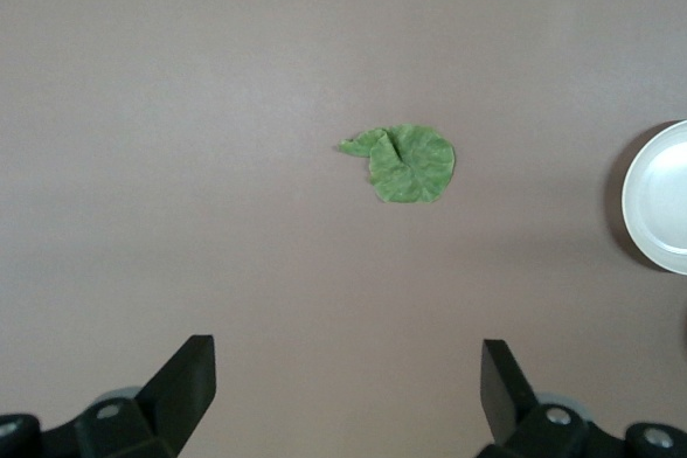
> Should the hand be moved left or right to match up with the lettuce?
right
> how far is the lettuce in front of gripper along the direction its pointing
Give it in cm.
44.0
> For the hand to aim right at the lettuce, up or down according to its camera?
up
